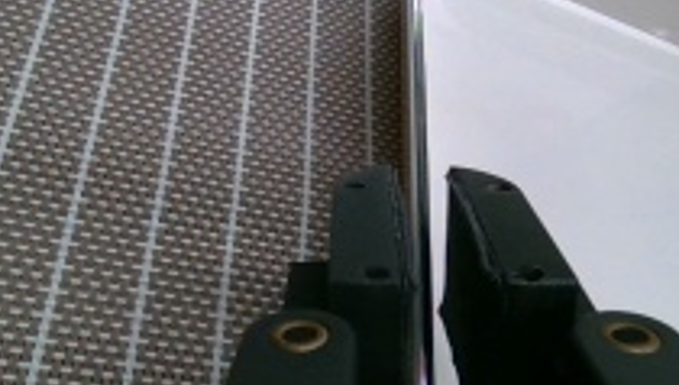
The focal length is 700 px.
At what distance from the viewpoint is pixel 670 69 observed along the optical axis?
194 millimetres

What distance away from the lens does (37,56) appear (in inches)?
4.85

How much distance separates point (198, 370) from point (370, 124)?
62 mm

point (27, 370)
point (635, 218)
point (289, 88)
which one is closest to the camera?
point (27, 370)

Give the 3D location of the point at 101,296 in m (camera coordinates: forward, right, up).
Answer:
(0.108, -0.036, -0.016)

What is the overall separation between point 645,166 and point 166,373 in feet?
0.41

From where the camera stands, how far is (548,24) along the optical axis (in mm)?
182

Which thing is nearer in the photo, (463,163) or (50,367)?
(50,367)

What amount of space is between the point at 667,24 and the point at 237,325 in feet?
0.50

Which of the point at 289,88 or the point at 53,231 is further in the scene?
the point at 289,88

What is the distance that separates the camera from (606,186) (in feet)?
0.53

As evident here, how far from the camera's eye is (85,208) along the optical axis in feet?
0.37

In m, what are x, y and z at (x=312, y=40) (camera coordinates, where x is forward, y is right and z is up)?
(0.150, -0.006, 0.032)

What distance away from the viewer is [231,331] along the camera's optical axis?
112mm

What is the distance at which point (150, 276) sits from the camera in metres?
0.11

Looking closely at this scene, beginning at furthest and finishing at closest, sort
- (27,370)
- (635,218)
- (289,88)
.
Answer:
(635,218) > (289,88) > (27,370)

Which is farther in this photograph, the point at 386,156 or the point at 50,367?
the point at 386,156

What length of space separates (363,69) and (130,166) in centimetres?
5.6

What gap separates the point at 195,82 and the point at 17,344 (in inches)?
2.22

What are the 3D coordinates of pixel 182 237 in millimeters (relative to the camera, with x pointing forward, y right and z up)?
(117, -26, -7)

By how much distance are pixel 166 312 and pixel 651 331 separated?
0.233 feet

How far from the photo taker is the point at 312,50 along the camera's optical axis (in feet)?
0.49

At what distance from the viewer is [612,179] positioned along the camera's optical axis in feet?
0.54
